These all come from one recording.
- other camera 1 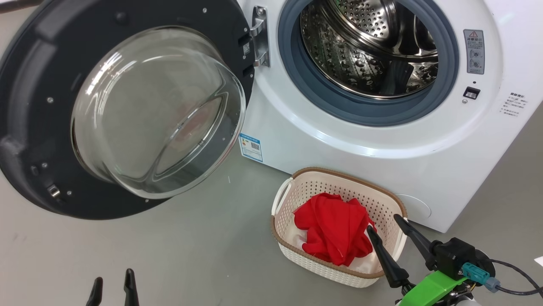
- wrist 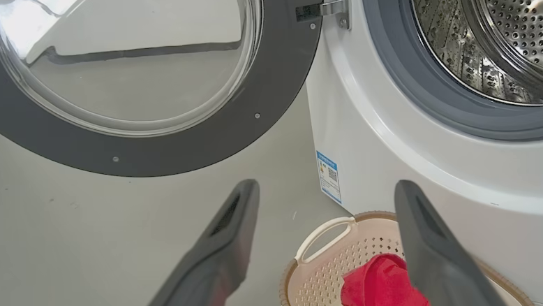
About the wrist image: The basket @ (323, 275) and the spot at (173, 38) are 380 millimetres apart.
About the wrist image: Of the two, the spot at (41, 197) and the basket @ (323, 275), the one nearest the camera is the basket @ (323, 275).
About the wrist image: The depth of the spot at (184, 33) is 412 millimetres.
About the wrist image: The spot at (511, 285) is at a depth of 381 millimetres.
